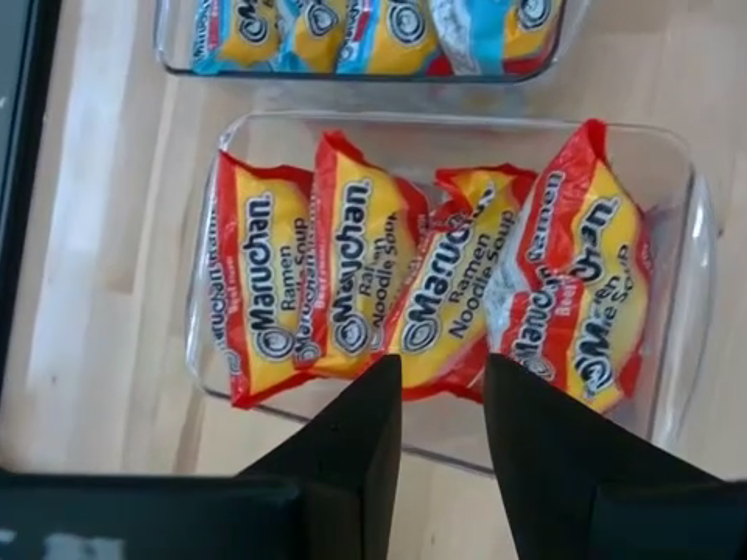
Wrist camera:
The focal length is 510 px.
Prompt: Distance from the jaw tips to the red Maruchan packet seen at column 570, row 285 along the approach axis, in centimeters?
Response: Approx. 9.5 centimeters.

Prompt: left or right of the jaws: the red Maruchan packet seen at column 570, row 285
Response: Right.

